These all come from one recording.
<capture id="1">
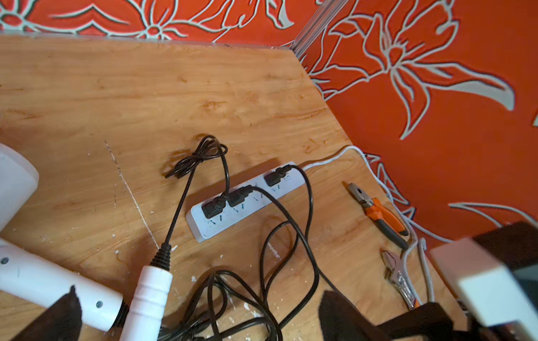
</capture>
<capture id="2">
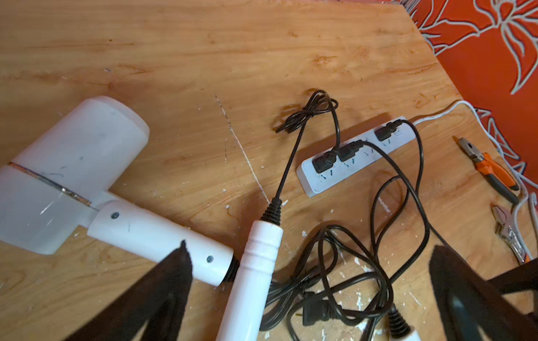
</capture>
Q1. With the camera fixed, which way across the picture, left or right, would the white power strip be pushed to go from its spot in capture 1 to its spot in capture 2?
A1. Right.

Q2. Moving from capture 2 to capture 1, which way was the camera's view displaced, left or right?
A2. Right.

